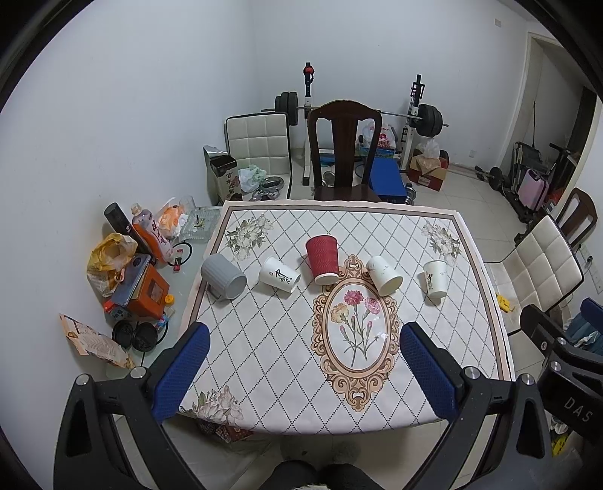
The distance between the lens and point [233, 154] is 1.37 m.
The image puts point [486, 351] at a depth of 0.44 m.
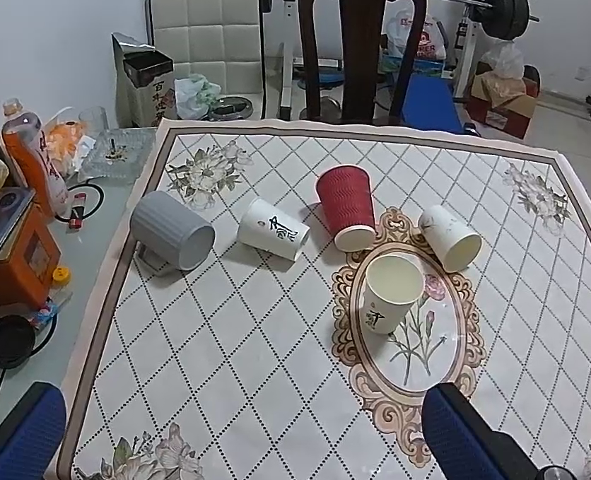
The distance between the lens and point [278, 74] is 2.53 m.
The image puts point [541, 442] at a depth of 0.45 m.
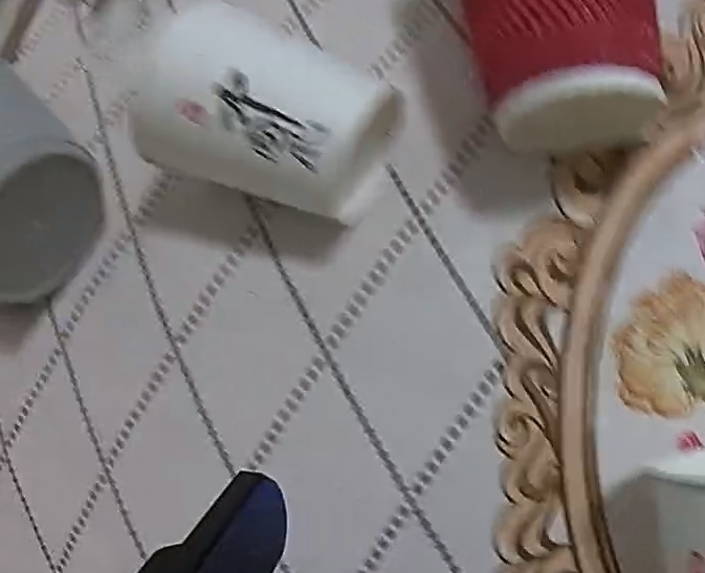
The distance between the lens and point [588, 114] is 0.20 m.
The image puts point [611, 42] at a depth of 0.19 m.
